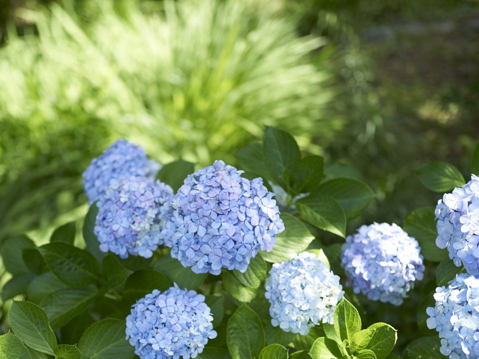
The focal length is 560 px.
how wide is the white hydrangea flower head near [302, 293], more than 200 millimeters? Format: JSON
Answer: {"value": false}
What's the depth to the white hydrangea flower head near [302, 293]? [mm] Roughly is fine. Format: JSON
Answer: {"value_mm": 809}
